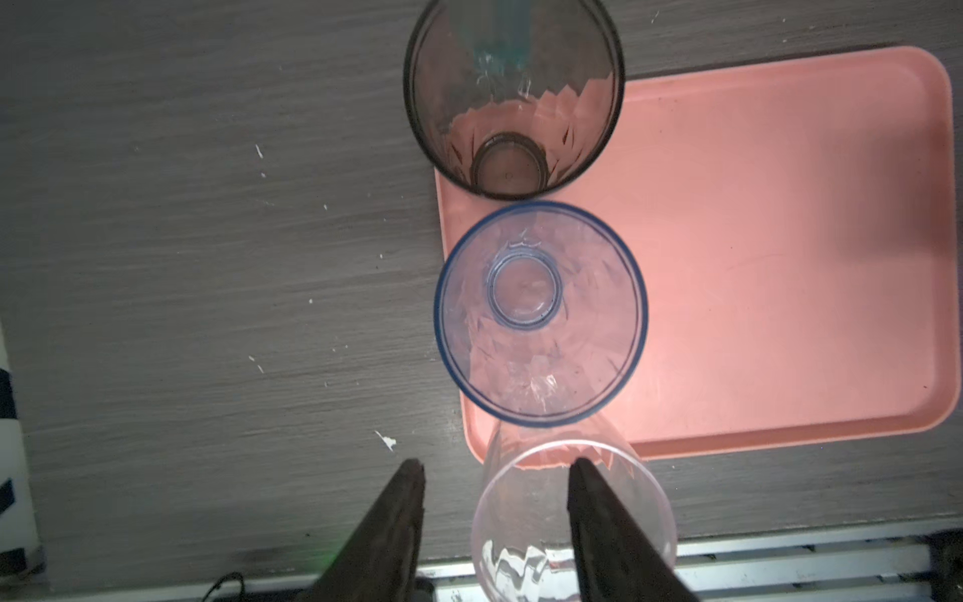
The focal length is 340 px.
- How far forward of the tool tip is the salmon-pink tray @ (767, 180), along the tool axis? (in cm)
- 20.8 cm
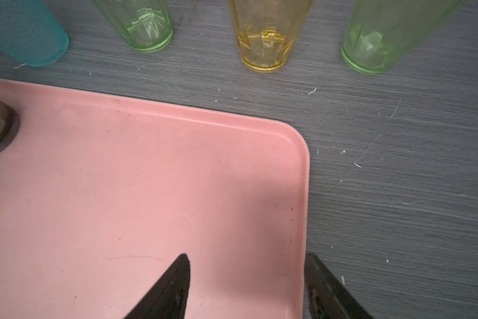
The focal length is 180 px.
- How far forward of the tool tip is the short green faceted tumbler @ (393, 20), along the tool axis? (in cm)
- 12.4 cm
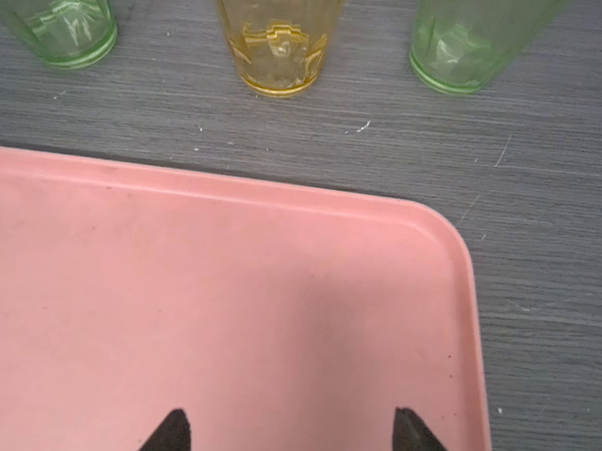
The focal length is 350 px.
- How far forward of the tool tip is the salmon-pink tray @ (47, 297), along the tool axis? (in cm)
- 8.6 cm
